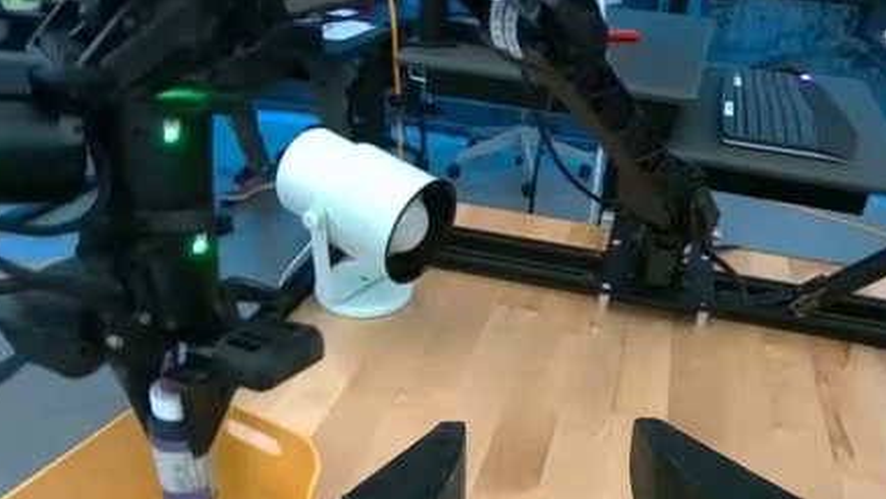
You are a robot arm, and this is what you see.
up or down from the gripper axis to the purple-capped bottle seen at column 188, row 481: down
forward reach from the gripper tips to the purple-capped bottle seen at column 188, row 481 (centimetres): 26
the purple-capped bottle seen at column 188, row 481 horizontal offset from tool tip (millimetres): 202 to the left
